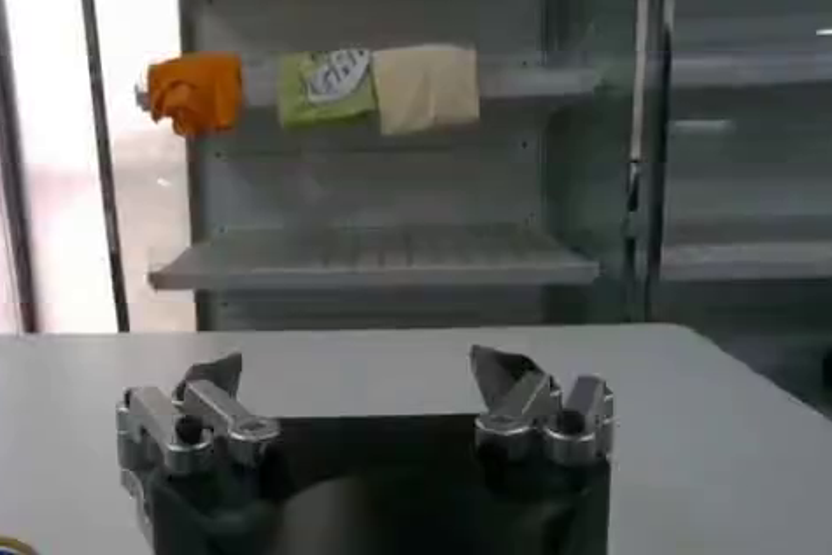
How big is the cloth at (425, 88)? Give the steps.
Real span ~ 18.4 cm
Edge pixels: (377, 94), (476, 83)
Span in the image = sqrt((476 - 377)**2 + (94 - 83)**2) = 100 px
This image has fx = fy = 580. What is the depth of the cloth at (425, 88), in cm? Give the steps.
Distance from the camera = focal length * real span / span in the image = 580 * 18.4 / 100 = 106.7 cm
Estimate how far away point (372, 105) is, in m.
1.077
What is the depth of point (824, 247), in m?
1.183
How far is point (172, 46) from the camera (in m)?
1.656
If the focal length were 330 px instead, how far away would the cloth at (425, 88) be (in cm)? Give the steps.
Distance from the camera = focal length * real span / span in the image = 330 * 18.4 / 100 = 60.7 cm
